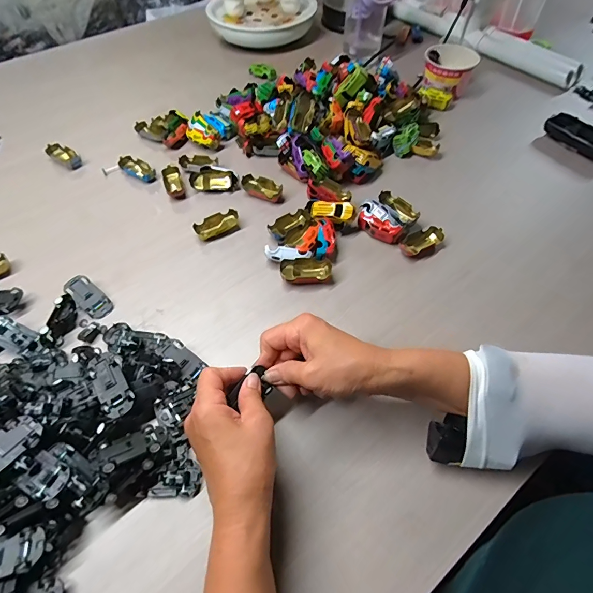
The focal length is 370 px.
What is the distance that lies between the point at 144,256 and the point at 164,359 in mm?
185

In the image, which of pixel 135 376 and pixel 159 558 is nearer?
pixel 159 558

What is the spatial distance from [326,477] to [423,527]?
9.2 cm

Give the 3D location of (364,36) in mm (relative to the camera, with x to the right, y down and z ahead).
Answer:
(145, -553, 788)

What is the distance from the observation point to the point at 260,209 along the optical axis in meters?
0.560

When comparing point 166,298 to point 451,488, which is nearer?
point 451,488

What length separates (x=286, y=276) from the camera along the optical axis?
0.474 meters

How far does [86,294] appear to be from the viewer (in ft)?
1.502

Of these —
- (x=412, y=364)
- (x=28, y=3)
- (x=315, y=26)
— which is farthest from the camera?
(x=28, y=3)

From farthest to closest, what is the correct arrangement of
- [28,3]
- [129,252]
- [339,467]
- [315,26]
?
[28,3] > [315,26] > [129,252] > [339,467]

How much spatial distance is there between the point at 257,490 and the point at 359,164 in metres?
0.460

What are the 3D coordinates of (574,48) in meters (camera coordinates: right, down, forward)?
(0.591, -0.526, 0.788)

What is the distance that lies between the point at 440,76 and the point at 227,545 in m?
0.767

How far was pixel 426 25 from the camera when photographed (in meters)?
0.834

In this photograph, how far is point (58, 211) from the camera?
55.6 cm

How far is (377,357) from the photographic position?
0.318 metres

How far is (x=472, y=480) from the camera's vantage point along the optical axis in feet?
1.103

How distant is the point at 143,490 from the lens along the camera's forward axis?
33.9cm

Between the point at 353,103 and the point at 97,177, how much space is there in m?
0.433

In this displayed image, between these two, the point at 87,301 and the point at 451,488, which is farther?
the point at 87,301

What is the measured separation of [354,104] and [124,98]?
18.93 inches

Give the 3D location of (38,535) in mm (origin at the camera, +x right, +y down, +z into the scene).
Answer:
(-210, 194, 301)

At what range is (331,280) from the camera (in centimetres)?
48.0
